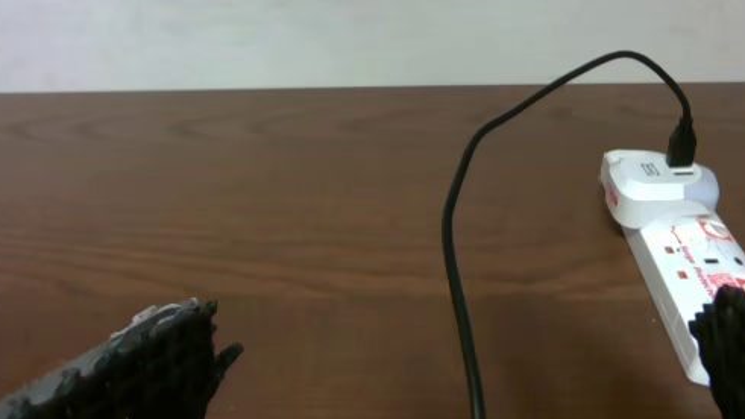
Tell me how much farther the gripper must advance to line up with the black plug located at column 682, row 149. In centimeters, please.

Around 23.7cm to go.

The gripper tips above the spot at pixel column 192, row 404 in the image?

Yes.

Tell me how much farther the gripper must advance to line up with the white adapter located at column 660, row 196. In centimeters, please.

Around 21.9cm to go.

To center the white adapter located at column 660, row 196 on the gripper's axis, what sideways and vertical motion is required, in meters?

It's 0.142m right and 0.086m down.

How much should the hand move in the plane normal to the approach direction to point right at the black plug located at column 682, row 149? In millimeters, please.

Shift 159mm right and 60mm down.

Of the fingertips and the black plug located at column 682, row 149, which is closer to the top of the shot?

The black plug located at column 682, row 149 is closer to the top edge than the fingertips.

